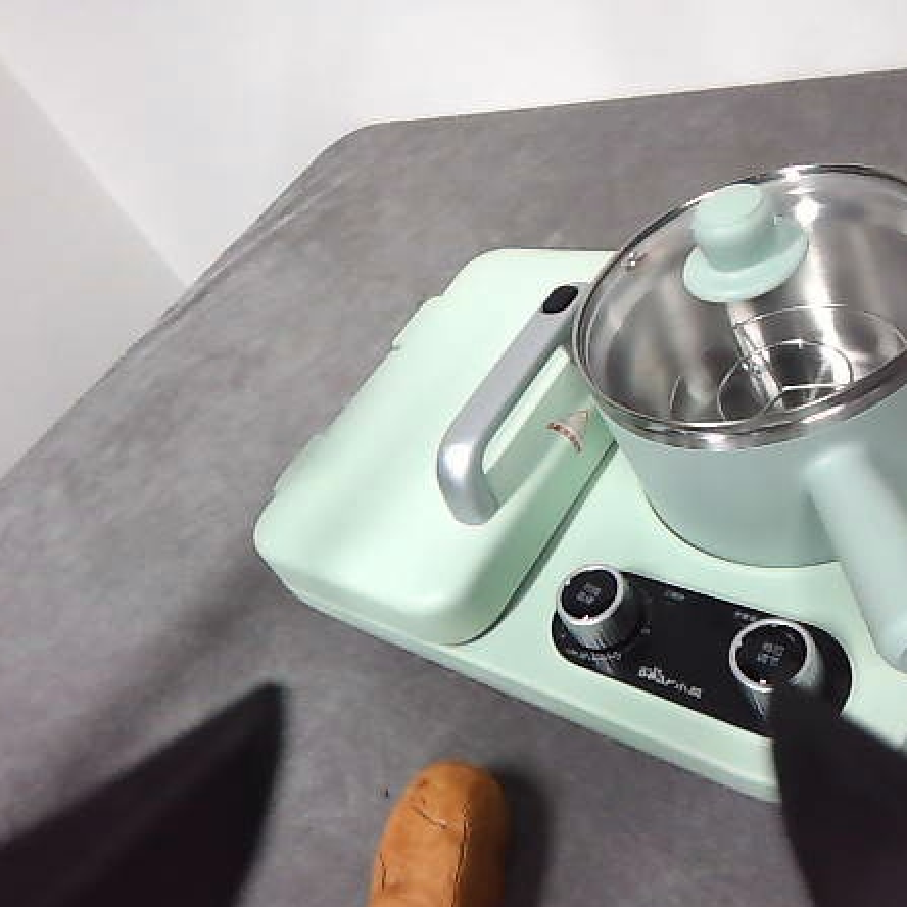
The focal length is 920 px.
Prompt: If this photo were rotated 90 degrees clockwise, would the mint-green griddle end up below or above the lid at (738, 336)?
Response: above

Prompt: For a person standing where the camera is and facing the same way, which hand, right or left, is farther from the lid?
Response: left

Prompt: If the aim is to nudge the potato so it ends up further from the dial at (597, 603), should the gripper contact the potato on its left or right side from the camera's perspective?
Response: right

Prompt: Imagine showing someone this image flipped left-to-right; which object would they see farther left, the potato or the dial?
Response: the dial

